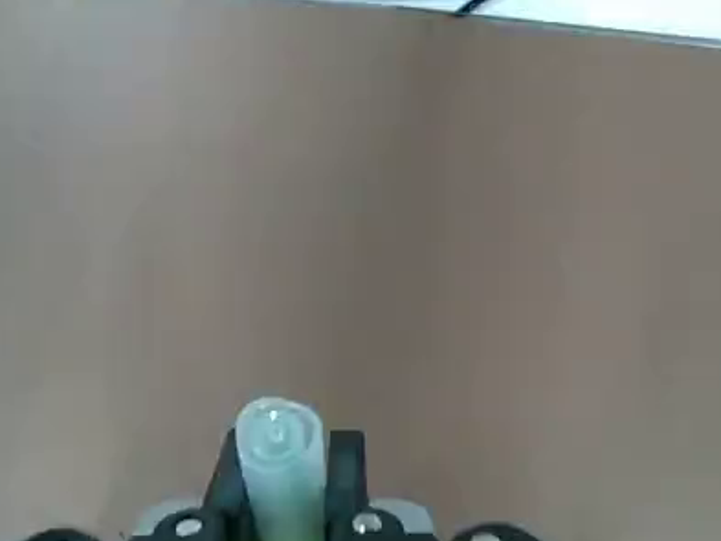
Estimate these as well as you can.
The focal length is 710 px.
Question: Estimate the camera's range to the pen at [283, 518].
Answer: Approximately 14.0 cm.

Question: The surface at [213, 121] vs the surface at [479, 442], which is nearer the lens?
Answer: The surface at [479, 442], by the look of it.

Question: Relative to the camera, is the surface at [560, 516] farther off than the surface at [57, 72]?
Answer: no

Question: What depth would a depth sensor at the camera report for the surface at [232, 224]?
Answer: The depth is 38.2 cm.

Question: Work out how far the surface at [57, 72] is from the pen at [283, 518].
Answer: About 36.2 cm.

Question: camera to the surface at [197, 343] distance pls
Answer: Estimated at 36.4 cm.

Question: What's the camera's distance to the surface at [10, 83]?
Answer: The camera is 41.3 cm from the surface at [10, 83].

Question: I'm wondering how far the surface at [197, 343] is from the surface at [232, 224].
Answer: Close to 6.6 cm.

